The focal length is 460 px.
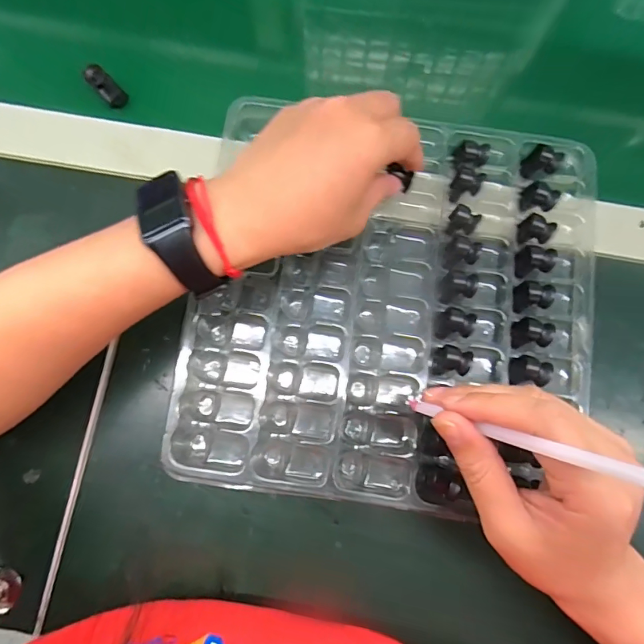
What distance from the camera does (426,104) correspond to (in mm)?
557

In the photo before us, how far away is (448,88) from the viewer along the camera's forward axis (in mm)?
537

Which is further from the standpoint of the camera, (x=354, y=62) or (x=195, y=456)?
(x=354, y=62)

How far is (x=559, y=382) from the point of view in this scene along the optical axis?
0.288 m

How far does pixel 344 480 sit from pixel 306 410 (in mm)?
50

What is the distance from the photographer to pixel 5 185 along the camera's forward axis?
0.396 m

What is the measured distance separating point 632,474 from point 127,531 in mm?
276

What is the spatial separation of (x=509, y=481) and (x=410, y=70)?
1.561ft

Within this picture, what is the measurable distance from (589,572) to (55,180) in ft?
1.579

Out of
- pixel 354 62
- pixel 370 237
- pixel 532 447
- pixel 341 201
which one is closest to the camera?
pixel 532 447

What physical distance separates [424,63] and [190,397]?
44.7cm

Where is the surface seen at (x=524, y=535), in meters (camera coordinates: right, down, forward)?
(0.088, 0.093, 0.199)

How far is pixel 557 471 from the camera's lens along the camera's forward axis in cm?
19.0

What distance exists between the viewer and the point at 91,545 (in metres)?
0.285

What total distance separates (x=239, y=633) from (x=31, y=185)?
1.302ft

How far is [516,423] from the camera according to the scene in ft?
0.636

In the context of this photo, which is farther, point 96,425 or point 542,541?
point 96,425

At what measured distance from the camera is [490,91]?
1.809ft

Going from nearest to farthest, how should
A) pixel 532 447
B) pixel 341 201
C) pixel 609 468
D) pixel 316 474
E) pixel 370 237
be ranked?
pixel 609 468, pixel 532 447, pixel 341 201, pixel 316 474, pixel 370 237

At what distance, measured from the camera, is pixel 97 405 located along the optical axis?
0.985 ft

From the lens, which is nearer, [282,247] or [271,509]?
[282,247]

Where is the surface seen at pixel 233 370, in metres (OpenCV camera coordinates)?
(-0.057, 0.031, 0.293)

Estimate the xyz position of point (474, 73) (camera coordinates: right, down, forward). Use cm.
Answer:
(17.3, -28.2, 51.8)
